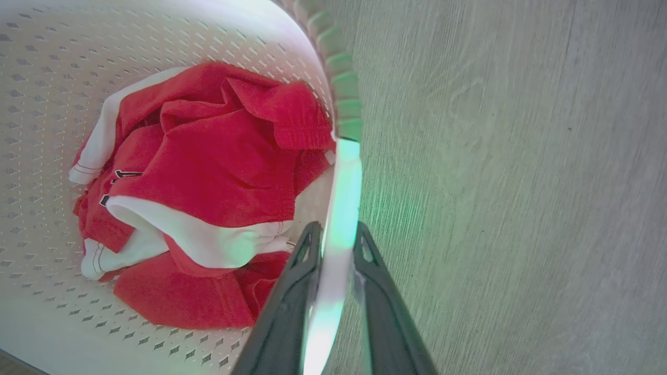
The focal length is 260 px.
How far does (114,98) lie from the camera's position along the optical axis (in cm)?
19.5

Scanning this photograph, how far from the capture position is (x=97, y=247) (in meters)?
0.196

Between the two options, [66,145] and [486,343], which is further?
[486,343]

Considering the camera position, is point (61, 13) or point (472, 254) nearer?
point (61, 13)

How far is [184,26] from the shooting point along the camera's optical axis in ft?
0.535

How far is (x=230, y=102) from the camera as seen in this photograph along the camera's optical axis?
0.185 metres

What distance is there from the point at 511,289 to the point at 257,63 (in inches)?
11.24

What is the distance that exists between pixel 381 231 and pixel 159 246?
0.188 metres

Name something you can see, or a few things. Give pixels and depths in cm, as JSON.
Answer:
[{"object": "basket", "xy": [41, 78], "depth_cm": 18.0}]

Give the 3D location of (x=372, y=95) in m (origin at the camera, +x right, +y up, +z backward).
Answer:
(0.039, 0.084, -0.241)

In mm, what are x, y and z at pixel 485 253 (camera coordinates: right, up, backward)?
(141, -63, -233)

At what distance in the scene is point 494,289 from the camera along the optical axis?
0.234 m

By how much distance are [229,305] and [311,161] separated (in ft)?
0.404

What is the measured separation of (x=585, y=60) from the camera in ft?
0.673

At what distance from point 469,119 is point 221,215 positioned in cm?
21.8

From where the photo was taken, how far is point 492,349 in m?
0.238

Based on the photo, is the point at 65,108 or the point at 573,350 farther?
the point at 573,350

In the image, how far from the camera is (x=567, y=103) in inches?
8.30
